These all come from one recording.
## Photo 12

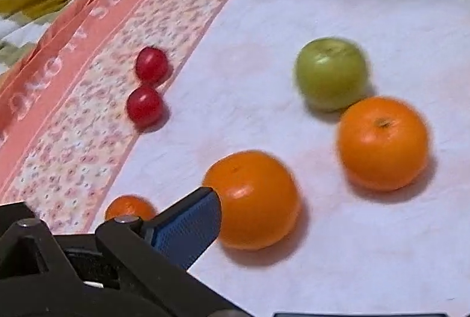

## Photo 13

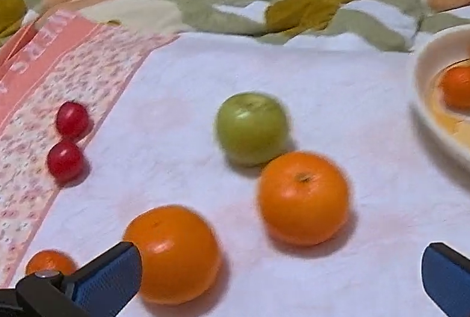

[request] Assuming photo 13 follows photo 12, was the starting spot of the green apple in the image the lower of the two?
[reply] no
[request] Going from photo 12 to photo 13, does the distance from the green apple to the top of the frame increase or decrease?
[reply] increase
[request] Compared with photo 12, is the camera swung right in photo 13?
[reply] yes
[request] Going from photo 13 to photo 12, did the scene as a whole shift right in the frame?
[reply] yes
